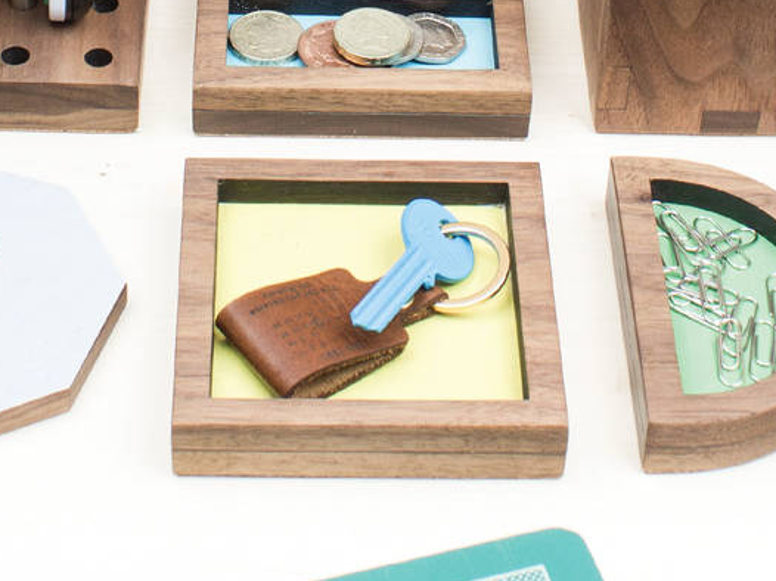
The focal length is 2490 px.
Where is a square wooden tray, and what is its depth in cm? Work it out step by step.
Location: (368, 421)
Edges: (179, 347), (556, 350)
Apparent span = √((556 − 179)² + (350 − 347)²) = 377 px
Real span ≈ 9.6 cm
Depth = focal length × real span / apparent span = 2490 × 9.6 / 377 = 63.4 cm
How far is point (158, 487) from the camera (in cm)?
63.3
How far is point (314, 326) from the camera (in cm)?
65.2
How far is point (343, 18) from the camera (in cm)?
74.5
